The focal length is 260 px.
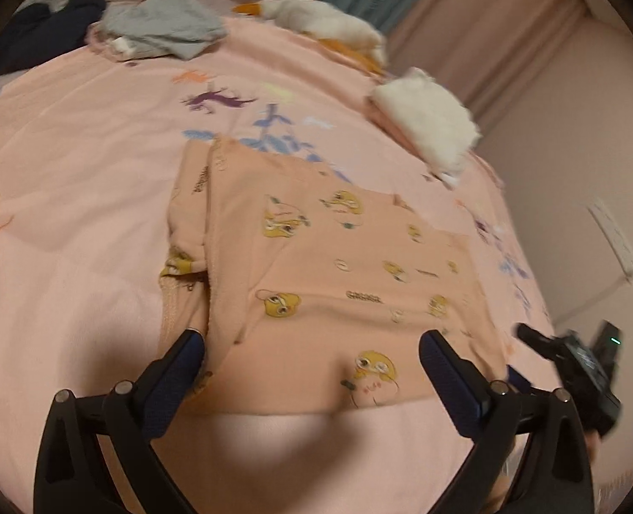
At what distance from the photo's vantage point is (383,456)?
13.2 cm

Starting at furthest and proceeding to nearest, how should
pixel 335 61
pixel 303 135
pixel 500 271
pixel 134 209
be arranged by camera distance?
1. pixel 335 61
2. pixel 500 271
3. pixel 303 135
4. pixel 134 209

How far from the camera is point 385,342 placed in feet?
0.609

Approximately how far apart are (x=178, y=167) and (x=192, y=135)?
5.9 centimetres

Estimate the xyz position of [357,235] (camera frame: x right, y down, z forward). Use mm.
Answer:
(38, -20, 234)

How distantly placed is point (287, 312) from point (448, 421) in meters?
0.175

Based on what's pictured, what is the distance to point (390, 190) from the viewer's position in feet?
1.198

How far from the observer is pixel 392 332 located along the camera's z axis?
0.194m

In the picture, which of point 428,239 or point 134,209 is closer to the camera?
point 134,209

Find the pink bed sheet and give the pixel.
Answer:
(80, 172)

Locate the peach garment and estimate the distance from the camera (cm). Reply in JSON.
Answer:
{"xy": [335, 252], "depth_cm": 20.6}

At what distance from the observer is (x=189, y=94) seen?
0.268 meters

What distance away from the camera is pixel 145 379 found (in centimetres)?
6.3

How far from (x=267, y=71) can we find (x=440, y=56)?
1139mm

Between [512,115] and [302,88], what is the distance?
150.3 cm

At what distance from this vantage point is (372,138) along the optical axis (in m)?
0.463

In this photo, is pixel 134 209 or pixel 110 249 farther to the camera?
pixel 134 209

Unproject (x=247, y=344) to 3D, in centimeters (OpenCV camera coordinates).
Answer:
(-3.7, 4.8, 13.3)

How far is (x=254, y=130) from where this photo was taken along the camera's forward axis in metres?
0.283
